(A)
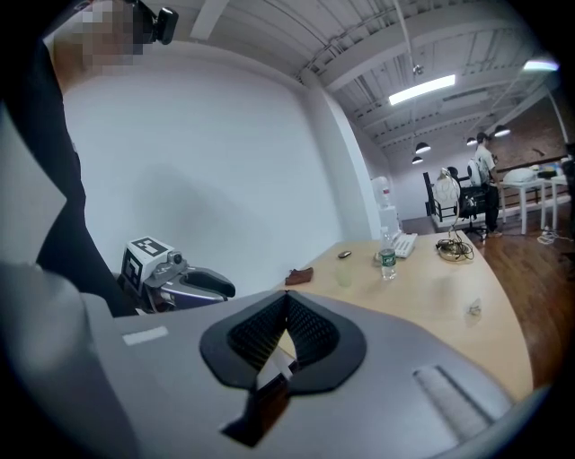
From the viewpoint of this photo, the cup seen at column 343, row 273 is 26.5 inches away.
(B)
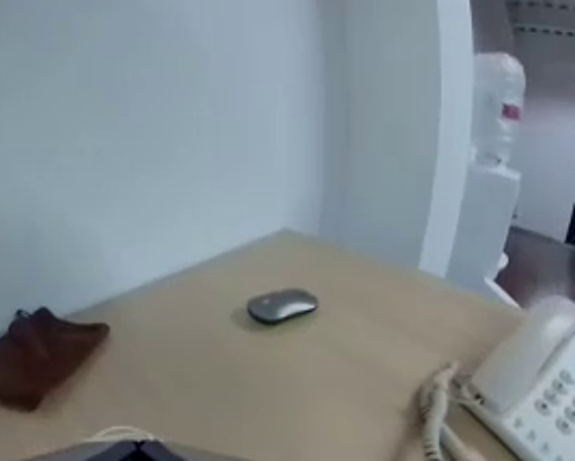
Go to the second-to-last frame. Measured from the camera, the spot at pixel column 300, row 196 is 40.2 inches away.
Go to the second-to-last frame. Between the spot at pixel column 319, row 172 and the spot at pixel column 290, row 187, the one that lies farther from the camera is the spot at pixel column 319, row 172.
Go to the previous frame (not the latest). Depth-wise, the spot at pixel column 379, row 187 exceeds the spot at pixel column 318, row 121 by 16.1 inches.
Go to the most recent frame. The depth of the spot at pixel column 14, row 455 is 7.0 inches.
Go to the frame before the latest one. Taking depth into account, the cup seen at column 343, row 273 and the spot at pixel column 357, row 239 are 34.0 inches apart.
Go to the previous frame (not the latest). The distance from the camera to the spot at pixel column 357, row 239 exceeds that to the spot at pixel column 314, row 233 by 13.0 inches.
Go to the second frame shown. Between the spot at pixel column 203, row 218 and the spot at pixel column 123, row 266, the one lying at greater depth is the spot at pixel column 203, row 218.
